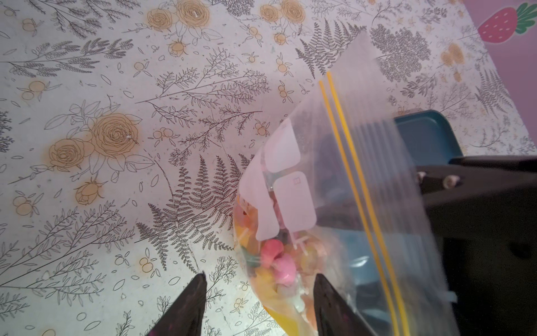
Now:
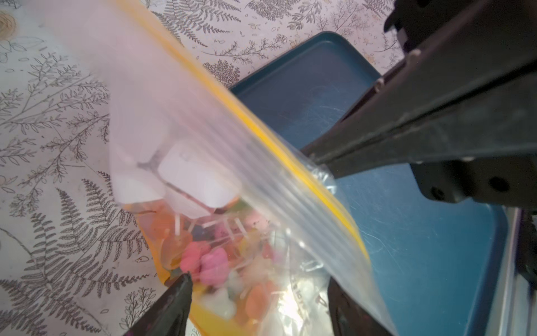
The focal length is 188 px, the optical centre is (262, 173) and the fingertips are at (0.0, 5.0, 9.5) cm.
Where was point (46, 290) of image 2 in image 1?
[174, 225]
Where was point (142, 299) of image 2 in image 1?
[228, 265]
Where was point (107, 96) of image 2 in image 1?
[250, 98]
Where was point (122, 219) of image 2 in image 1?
[233, 198]
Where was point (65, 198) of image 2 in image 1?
[203, 165]
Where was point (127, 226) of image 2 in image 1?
[234, 206]
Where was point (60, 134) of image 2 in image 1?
[213, 115]
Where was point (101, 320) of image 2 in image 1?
[199, 266]
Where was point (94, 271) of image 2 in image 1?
[205, 228]
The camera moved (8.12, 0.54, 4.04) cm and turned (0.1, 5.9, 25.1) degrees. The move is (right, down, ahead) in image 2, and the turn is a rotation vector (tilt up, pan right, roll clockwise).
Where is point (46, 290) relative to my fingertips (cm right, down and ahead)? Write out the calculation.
Match in image 1: (174, 225)
Lens distortion: small
Without the rotation = (174, 225) rotated by (-0.1, -5.9, -25.1) degrees = (182, 266)
Parallax in x = 182 − 46 = 136 px
Pixels from centre = 182 − 262 = -80 px
Depth = (focal length × move right − pixels from centre × move ahead) ÷ parallax = (188 × 8.12 − (-80) × 4.04) ÷ 136 = (1526.56 − (-323.2)) ÷ 136 = 1849.76 ÷ 136 = 13.6 cm
Right of the camera ≈ -15.8 cm
Down from the camera ≈ 7.9 cm
Offset = (right, down, depth) − fingertips = (-15.8, 7.9, 13.6) − (0.0, 5.0, 9.5) = (-15.8, 2.9, 4.1) cm
Between the fingers? no
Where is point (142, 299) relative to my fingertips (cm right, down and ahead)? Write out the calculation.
Match in image 1: (228, 265)
Lens distortion: small
Without the rotation = (228, 265) rotated by (-0.1, -5.9, -25.1) degrees = (252, 277)
Parallax in x = 252 − 142 = 110 px
Pixels from centre = 252 − 262 = -10 px
Depth = (focal length × move right − pixels from centre × move ahead) ÷ parallax = (188 × 8.12 − (-10) × 4.04) ÷ 110 = (1526.56 − (-40.4)) ÷ 110 = 1566.96 ÷ 110 = 14.2 cm
Right of the camera ≈ -9.0 cm
Down from the camera ≈ 8.9 cm
Offset = (right, down, depth) − fingertips = (-9.0, 8.9, 14.2) − (0.0, 5.0, 9.5) = (-9.0, 3.9, 4.7) cm
Between the fingers? no
